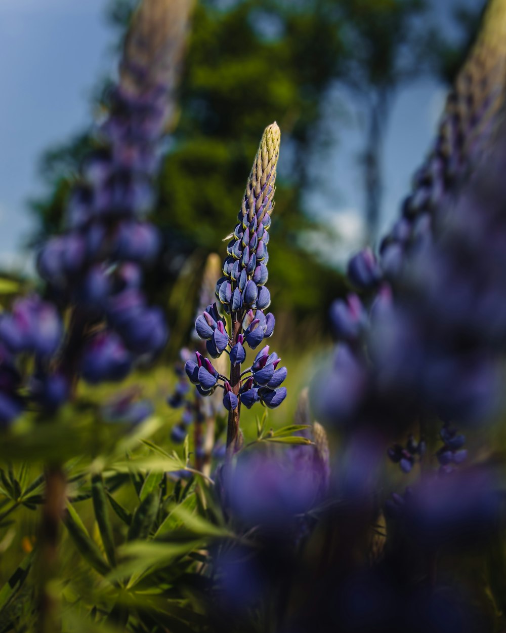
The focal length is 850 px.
### Depth of the flower stem near [236, 390] from the viewer?
60.0 cm

### Quick one: the lupine flower spike near [244, 303] or the purple flower cluster near [116, 221], which is farther out from the camera?
the lupine flower spike

### What's the z-distance of the green leaf near [149, 557] from the camera?
43.5 cm

### Could you estimate how far the spot at [478, 302] is from the camera?
38.3 cm

### Measure how far the green leaf near [149, 557] and the purple flower cluster near [116, 221] are from each other.
17.8 cm

### What's the camera's distance to the narrow green leaflet near [103, 517]?
52.8 cm

